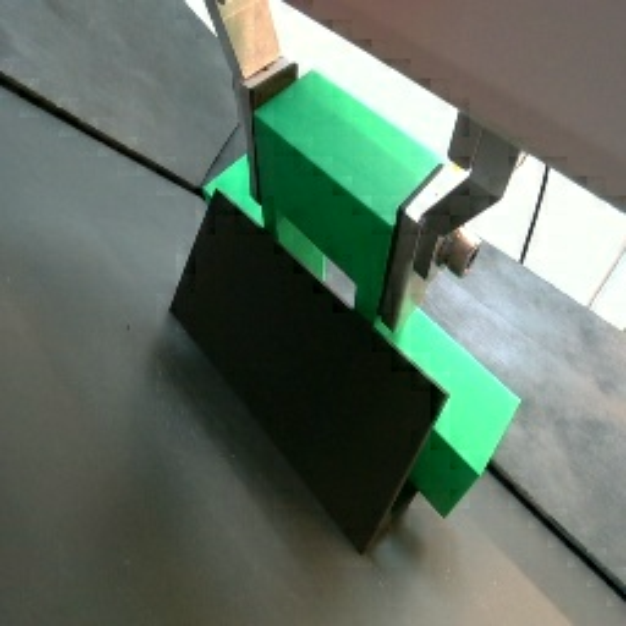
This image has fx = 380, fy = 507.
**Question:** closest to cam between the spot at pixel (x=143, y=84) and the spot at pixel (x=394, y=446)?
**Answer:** spot at pixel (x=394, y=446)

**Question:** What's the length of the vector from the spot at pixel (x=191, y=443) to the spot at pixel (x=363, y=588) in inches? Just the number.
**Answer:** 2.4

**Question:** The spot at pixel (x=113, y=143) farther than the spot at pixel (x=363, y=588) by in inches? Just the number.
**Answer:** 11.3

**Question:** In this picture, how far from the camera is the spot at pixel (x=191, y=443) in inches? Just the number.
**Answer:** 4.7

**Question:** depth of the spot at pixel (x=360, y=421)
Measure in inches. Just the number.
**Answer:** 5.2

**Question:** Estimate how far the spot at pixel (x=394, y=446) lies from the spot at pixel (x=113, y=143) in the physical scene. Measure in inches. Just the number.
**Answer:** 15.7

